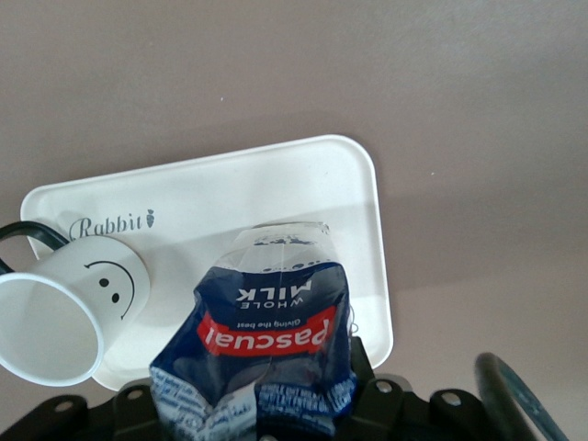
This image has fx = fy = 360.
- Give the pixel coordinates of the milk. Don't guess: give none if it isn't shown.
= (266,322)
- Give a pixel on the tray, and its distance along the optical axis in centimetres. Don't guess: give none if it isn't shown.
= (303,185), 28.3 cm
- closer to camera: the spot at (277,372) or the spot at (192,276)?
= spot at (277,372)
